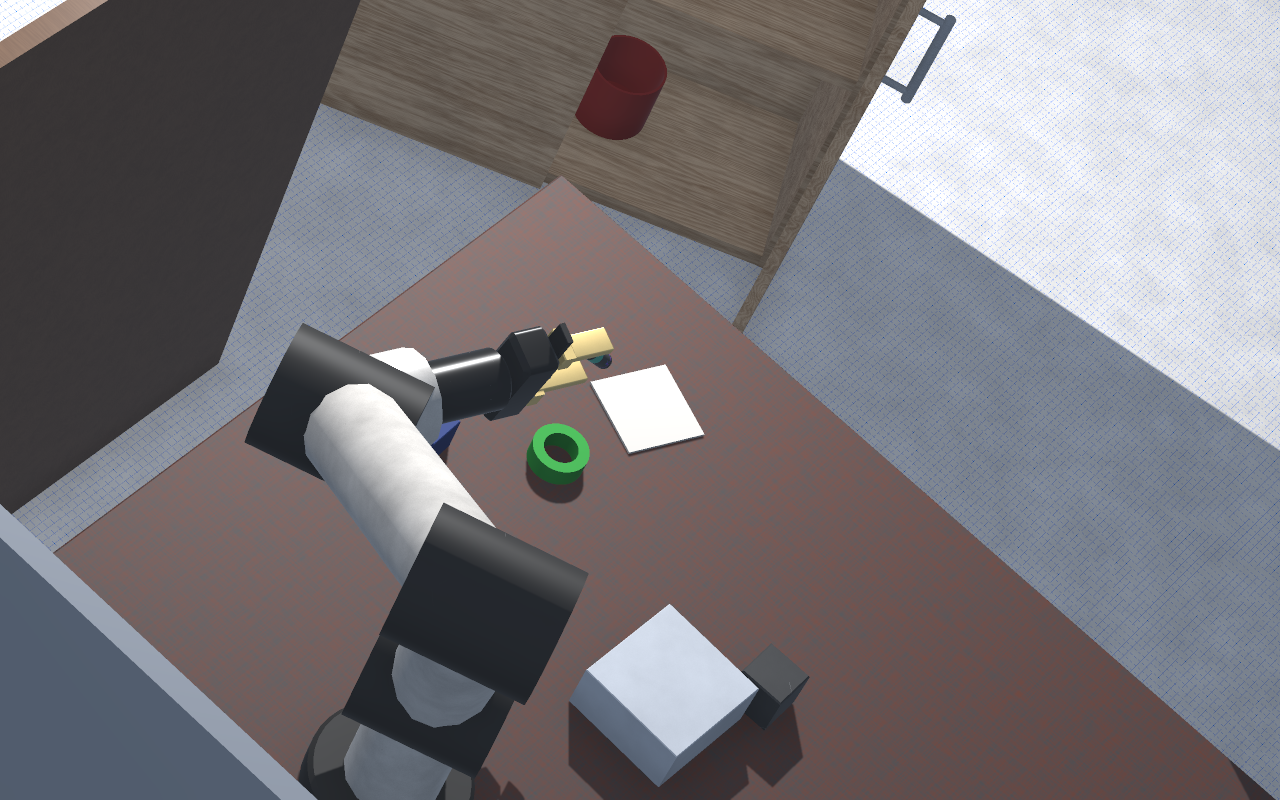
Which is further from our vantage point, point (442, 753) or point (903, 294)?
point (903, 294)

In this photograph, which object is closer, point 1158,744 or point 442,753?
point 442,753

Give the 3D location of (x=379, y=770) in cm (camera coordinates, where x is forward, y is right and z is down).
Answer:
(324.1, -20.7, 29.4)

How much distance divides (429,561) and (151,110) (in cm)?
88.3

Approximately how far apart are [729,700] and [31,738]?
0.699 meters

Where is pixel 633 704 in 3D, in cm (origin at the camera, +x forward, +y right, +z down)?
(340.0, -0.5, 25.4)

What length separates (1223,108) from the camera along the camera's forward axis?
16.484 feet

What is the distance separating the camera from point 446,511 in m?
2.912

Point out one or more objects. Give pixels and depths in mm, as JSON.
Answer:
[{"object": "tile", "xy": [647, 409], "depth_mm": 3655}, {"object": "box", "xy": [663, 695], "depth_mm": 3415}]

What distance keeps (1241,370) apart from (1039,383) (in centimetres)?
27.2

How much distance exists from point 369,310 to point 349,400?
125.9 centimetres

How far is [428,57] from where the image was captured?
4472mm

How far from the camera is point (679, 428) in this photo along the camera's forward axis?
3654 mm

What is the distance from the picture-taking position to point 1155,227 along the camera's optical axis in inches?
191.54

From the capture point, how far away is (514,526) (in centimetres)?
353.4

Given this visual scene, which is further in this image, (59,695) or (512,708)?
(512,708)

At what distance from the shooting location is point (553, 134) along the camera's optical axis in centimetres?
452.0

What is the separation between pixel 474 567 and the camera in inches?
113.55
